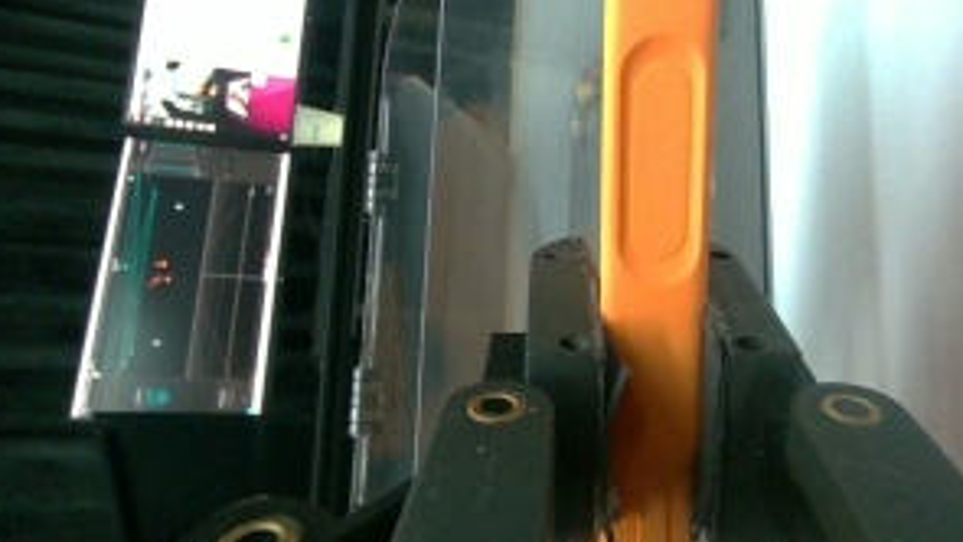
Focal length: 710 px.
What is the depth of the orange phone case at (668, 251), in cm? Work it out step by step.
Actual size ≈ 1.3 cm
Edge pixels: (601, 249), (706, 253)
Size in the image = √((706 - 601)² + (253 - 249)²) = 105 px
Distance from the camera = focal length × actual size / size in the image = 710 × 1.3 / 105 = 8.8 cm
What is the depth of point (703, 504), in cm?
8.4
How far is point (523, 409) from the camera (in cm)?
7.3
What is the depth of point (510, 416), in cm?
7.1
